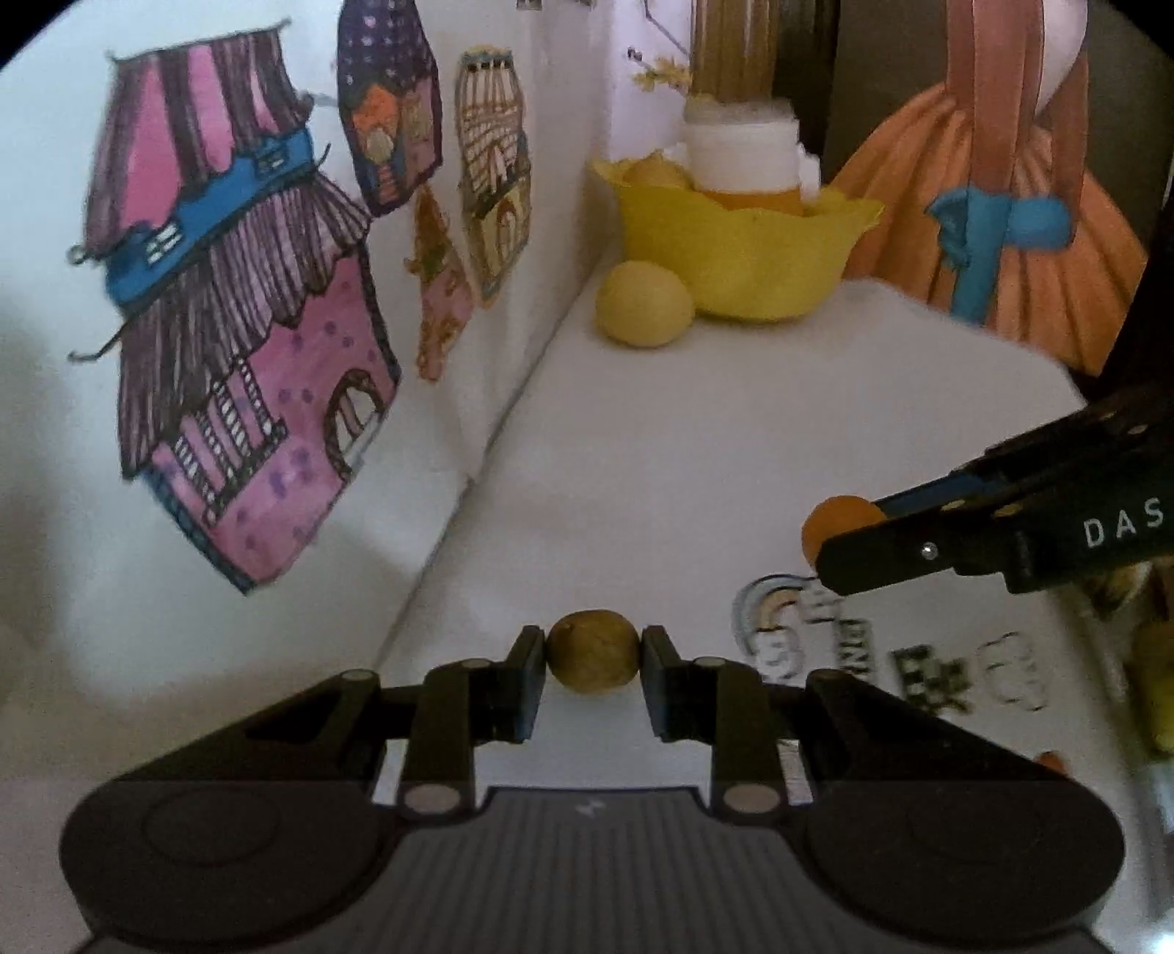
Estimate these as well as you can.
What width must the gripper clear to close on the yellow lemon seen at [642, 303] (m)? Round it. I'd put it at 0.06 metres.
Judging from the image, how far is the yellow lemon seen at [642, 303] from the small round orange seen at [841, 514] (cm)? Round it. It comes to 20 centimetres.
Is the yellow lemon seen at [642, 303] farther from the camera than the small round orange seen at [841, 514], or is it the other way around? The yellow lemon lies farther out.
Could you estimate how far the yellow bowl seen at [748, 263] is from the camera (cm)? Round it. 32 centimetres or so.
